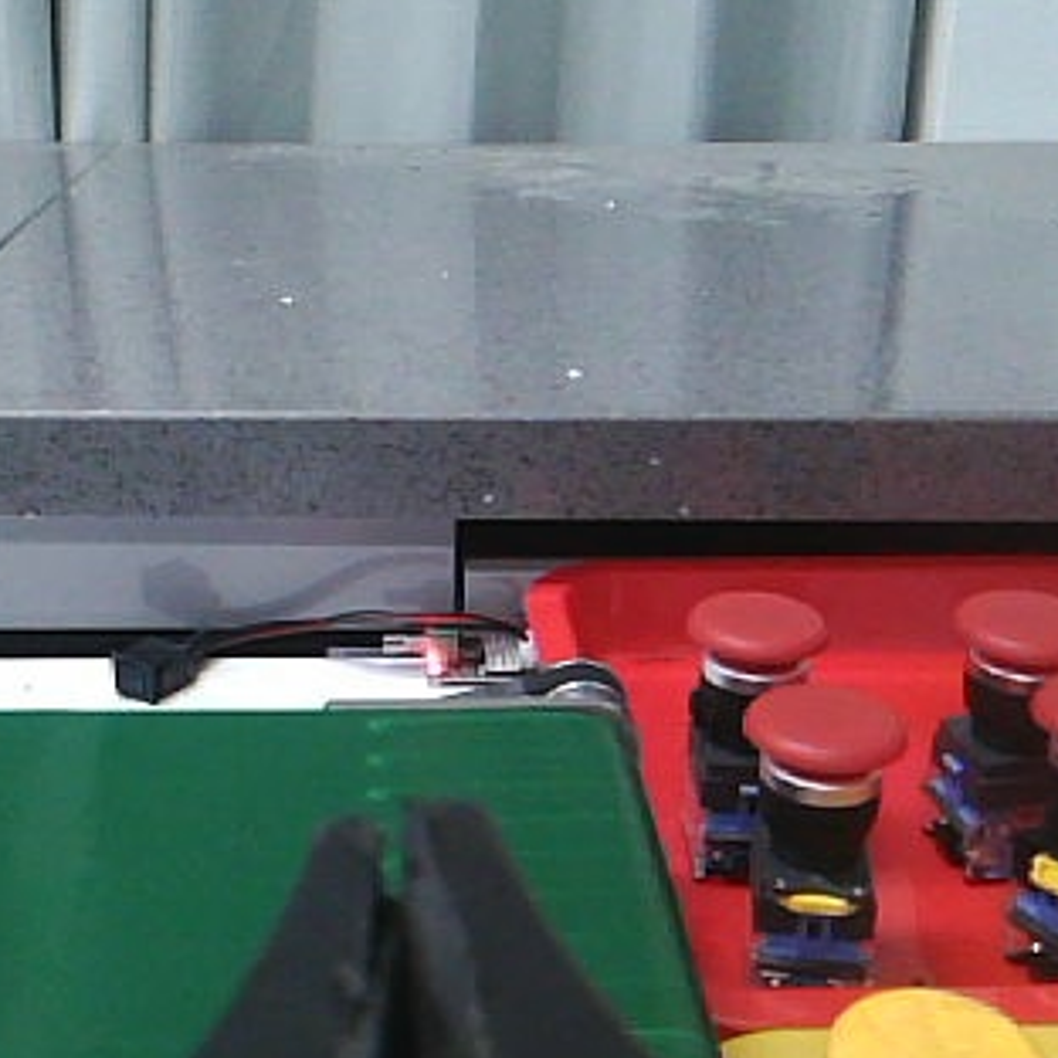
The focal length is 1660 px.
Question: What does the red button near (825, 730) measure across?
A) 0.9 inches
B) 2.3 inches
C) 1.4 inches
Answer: C

